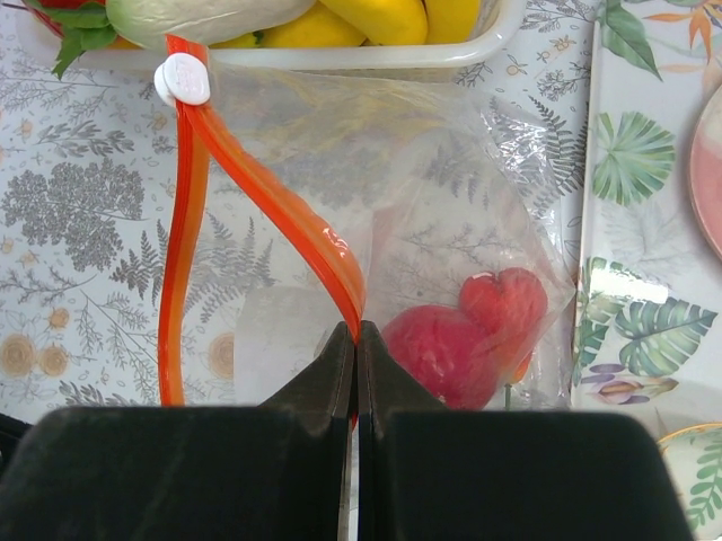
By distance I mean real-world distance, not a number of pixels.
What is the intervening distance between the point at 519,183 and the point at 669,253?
11.7 cm

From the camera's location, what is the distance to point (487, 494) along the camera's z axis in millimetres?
30

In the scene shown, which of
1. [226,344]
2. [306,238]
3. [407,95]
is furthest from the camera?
[226,344]

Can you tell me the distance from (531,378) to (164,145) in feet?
1.221

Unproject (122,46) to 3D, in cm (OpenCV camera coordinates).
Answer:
(-15.7, -15.1, 28.9)

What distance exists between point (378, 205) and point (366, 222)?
0.67 inches

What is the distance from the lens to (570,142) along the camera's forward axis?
1.120 ft

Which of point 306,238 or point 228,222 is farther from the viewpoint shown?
point 228,222

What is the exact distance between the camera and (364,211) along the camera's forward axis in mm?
354

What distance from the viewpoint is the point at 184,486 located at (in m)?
0.031

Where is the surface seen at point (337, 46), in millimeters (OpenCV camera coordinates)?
(-16, -153, 294)

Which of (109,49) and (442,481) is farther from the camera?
(109,49)

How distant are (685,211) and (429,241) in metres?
0.185

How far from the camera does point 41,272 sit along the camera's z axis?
415 millimetres

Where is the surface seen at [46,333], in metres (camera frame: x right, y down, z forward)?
(-0.293, 0.054, 0.409)

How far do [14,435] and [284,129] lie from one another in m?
0.374

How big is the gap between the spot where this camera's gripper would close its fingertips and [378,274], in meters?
0.205

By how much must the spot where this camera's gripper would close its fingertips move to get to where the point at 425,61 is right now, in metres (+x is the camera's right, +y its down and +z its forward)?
(0.039, -0.145, 0.110)

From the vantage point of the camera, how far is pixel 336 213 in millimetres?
352

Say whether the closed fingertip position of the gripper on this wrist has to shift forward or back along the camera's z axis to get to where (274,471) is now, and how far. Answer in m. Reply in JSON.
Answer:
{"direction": "back", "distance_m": 0.115}

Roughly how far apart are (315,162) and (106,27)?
0.524 ft

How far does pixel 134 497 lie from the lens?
0.030 meters

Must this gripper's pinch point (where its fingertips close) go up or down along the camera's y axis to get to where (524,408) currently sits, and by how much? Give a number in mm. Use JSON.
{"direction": "down", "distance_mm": 82}

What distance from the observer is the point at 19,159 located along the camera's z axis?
1.411ft

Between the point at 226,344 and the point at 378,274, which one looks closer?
the point at 378,274

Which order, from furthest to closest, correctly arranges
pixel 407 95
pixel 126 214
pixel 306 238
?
pixel 126 214 → pixel 407 95 → pixel 306 238

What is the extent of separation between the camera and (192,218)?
5.92 inches
